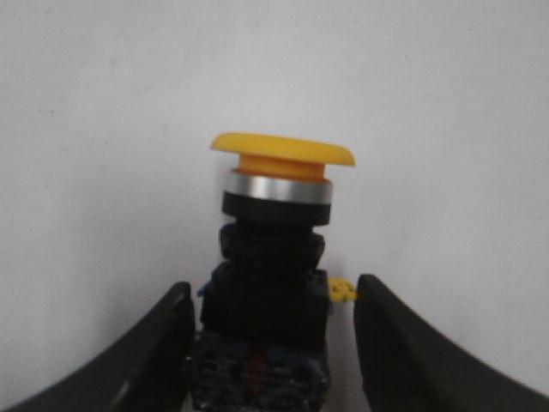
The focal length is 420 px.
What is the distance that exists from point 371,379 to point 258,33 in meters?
0.115

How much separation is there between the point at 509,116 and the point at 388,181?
5.4cm

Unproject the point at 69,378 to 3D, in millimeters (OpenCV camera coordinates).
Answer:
(-34, 31, 71)

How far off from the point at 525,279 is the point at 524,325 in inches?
0.71

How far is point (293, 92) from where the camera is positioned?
152 mm

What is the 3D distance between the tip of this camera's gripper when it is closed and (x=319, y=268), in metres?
0.041

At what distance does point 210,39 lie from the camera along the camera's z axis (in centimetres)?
14.8

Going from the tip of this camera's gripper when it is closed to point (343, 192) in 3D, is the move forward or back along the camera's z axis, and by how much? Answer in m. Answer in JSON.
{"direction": "forward", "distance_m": 0.039}

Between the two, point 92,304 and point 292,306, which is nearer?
point 292,306

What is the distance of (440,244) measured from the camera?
0.526 feet

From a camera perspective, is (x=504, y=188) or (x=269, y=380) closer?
(x=269, y=380)

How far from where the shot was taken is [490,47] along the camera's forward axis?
6.32 inches

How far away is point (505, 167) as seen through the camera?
0.163m

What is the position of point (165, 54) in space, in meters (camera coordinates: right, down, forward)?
(-0.036, -0.049, 0.146)

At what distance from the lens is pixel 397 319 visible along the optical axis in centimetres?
8.9

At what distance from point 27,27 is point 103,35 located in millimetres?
24

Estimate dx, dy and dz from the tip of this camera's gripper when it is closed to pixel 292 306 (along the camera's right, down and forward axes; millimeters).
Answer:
(3, -1, 0)

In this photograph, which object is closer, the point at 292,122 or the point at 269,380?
the point at 269,380

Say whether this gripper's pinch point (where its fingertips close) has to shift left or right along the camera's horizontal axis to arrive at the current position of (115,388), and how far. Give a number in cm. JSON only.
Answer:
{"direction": "left", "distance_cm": 2.8}

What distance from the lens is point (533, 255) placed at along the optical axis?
0.542 feet

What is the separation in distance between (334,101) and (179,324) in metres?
0.096

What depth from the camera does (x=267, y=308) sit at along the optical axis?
11.6cm

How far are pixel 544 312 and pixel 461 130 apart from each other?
0.258 feet

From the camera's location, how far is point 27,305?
0.142 metres

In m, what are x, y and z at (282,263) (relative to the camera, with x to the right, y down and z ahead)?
(0.003, 0.019, 0.118)
